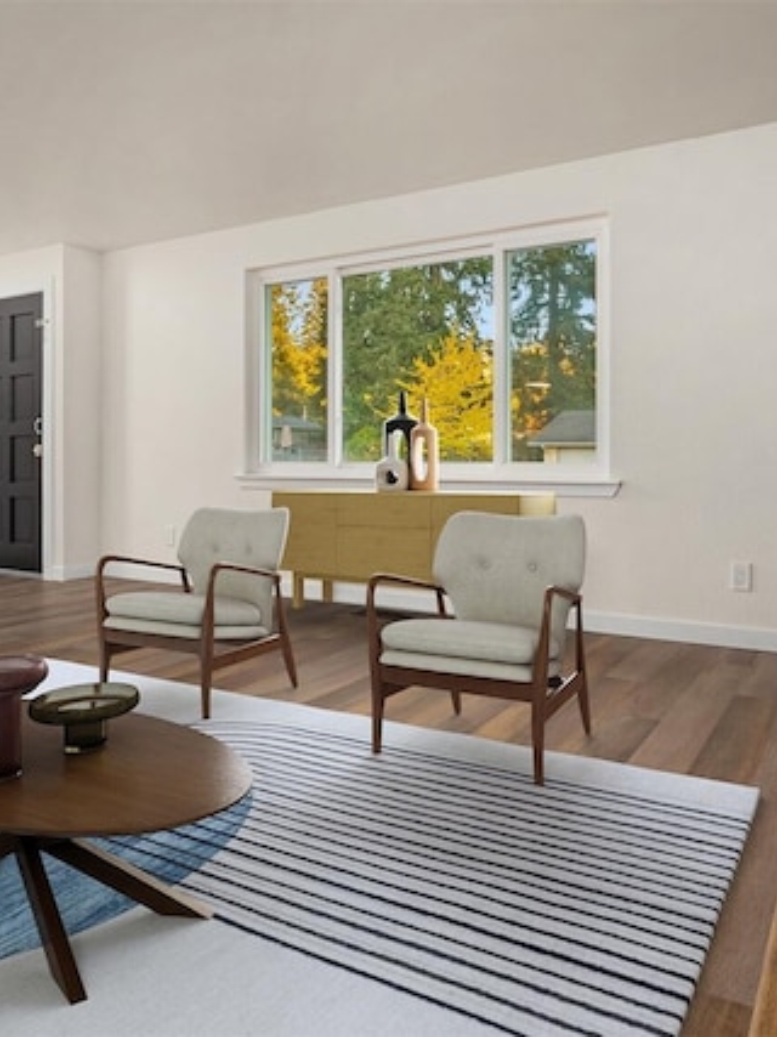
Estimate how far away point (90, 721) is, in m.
1.758
